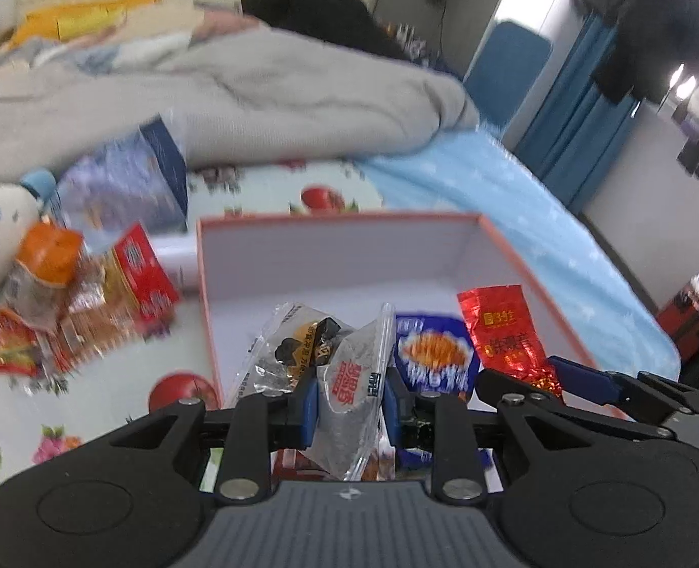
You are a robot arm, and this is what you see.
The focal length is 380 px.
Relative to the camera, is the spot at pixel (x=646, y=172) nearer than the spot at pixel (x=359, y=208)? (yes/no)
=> No
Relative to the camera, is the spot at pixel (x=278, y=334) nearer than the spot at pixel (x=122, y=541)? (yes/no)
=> No
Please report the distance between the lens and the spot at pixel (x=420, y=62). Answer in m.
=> 1.695 m
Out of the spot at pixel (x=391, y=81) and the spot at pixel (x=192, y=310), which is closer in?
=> The spot at pixel (x=192, y=310)
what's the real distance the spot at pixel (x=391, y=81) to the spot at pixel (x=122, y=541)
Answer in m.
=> 0.847 m
